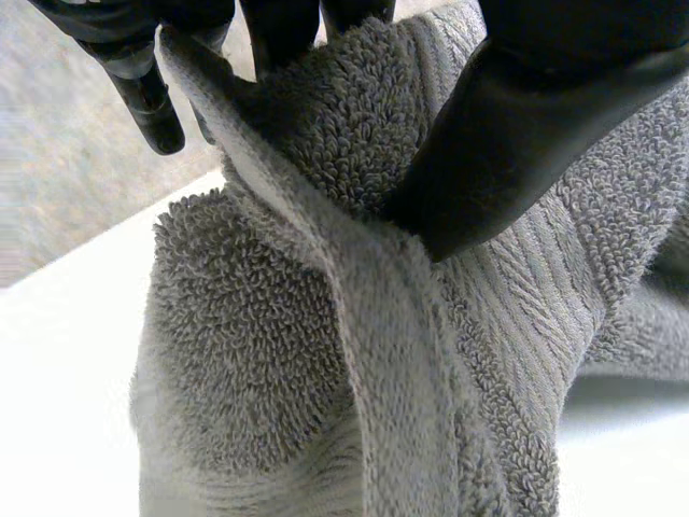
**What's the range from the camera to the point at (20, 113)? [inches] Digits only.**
19.3

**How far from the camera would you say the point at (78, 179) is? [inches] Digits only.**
21.4

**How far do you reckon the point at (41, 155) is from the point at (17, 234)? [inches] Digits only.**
4.1

